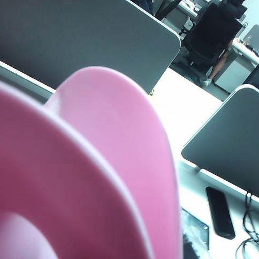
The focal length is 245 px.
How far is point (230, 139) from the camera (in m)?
0.778
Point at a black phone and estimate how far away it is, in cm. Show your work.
Pixel: (220, 212)
Endpoints: (213, 188), (226, 238)
Size in pixels = sqrt((226 - 213)^2 + (238 - 188)^2) = 52 px
Physical size ≈ 16.6 cm
Distance = focal length * physical size / size in pixels = 245 * 16.6 / 52 = 78.2 cm
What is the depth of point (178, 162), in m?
0.850
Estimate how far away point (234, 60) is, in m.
3.957
